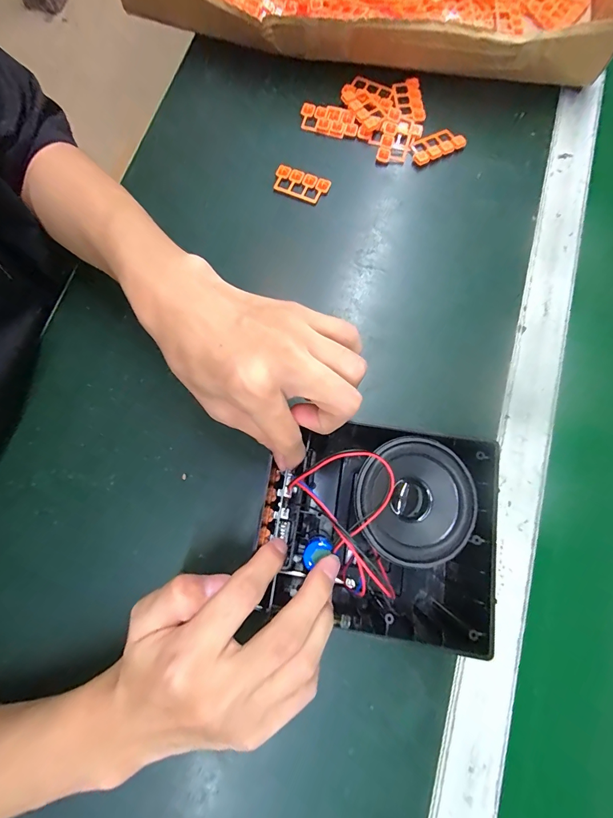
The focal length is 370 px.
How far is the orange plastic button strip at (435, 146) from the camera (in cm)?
36.6
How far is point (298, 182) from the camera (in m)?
0.355
